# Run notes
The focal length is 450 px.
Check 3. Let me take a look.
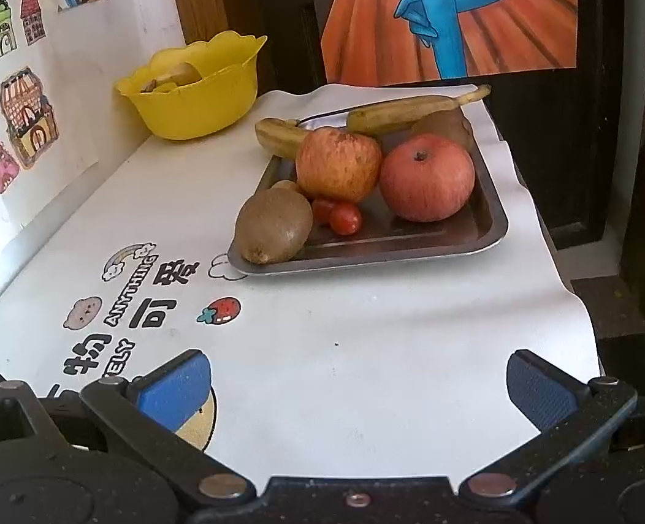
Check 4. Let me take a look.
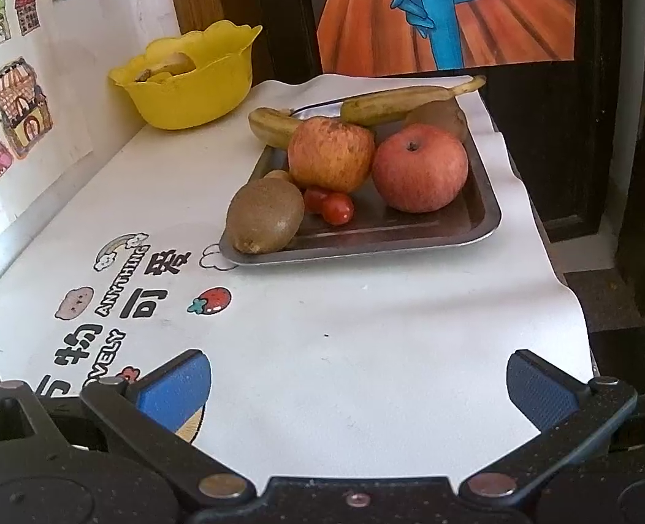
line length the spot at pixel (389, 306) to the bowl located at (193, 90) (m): 0.407
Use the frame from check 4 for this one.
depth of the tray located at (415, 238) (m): 0.319
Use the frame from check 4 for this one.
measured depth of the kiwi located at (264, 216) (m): 0.317
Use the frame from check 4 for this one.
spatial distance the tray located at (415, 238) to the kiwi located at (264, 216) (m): 0.106
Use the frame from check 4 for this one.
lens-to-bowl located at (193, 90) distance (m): 0.534
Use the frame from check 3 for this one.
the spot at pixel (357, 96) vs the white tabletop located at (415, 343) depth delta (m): 0.369
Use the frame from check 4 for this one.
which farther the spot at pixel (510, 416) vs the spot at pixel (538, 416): spot at pixel (510, 416)
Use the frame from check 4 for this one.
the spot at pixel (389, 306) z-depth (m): 0.277
